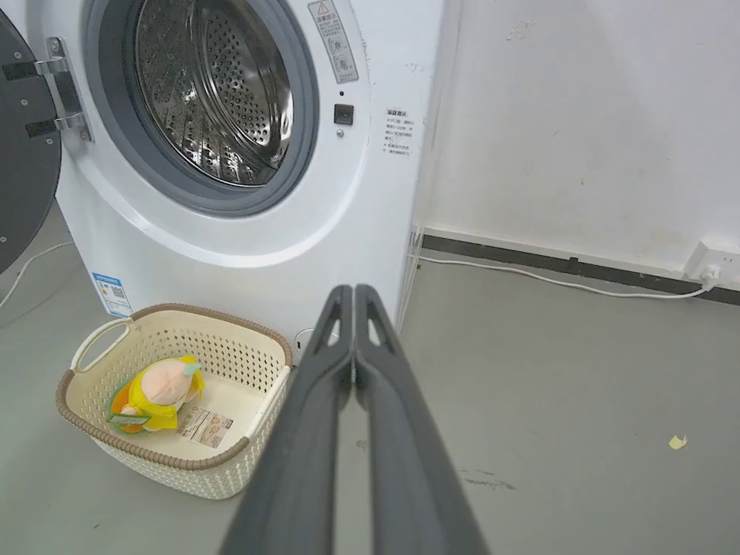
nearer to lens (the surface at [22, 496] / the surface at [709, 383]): the surface at [22, 496]
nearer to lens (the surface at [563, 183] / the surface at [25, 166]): the surface at [25, 166]
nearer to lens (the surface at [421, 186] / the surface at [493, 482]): the surface at [421, 186]
